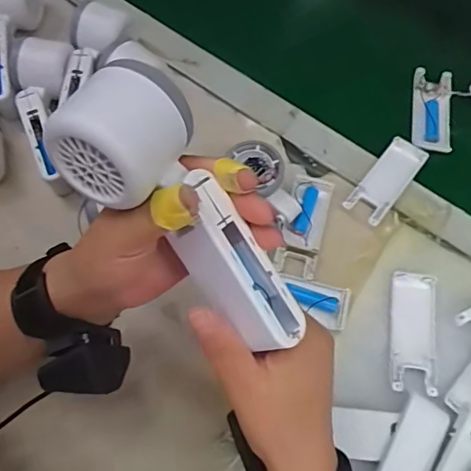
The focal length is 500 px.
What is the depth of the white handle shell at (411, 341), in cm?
44.1
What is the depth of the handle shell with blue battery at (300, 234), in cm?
48.5
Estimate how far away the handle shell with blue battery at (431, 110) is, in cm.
54.9
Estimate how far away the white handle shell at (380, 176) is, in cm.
51.4
